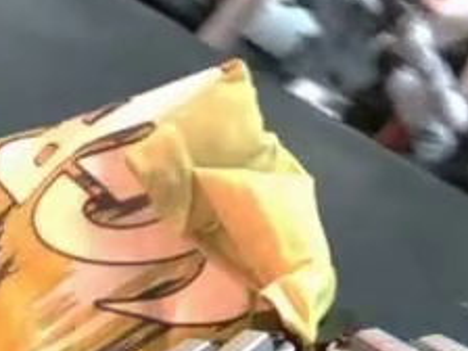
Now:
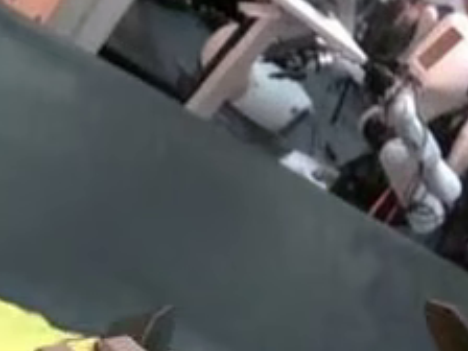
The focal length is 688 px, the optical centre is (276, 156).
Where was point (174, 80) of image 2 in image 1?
[184, 8]
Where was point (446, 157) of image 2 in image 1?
[454, 86]
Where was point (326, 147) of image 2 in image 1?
[331, 72]
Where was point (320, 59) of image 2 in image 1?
out of view
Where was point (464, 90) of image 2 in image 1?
out of view
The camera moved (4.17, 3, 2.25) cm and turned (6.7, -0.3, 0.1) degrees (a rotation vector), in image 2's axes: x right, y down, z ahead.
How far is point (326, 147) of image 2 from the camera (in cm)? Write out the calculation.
In image 1: (331, 72)
Lens distortion: small
Corrected for the turn = (331, 72) rotated by (-6.7, 0.3, -0.1) degrees = (334, 153)
Shift in x = 334 - 326 = 8 px, too small to triangulate
Estimated depth: about 390.7 cm
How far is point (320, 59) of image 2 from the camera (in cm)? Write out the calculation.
In image 1: out of view, so can't triangulate
Estimated depth: about 239.9 cm
